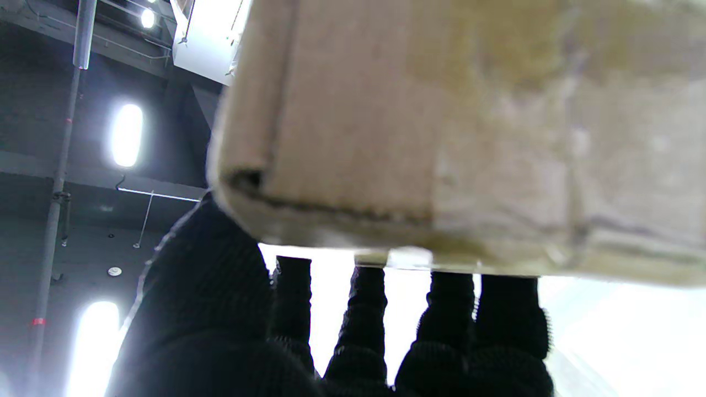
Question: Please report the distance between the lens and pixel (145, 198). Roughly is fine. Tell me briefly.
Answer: Depth: 2.7 meters.

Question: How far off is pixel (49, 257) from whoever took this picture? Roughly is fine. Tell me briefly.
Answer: 2.1 meters from the camera.

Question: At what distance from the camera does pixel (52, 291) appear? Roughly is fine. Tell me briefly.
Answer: 2.2 meters from the camera.

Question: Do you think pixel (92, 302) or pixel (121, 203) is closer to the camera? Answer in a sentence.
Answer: Pixel (92, 302) is closest.

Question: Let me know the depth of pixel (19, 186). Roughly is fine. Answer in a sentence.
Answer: Pixel (19, 186) sits about 2.3 meters away.

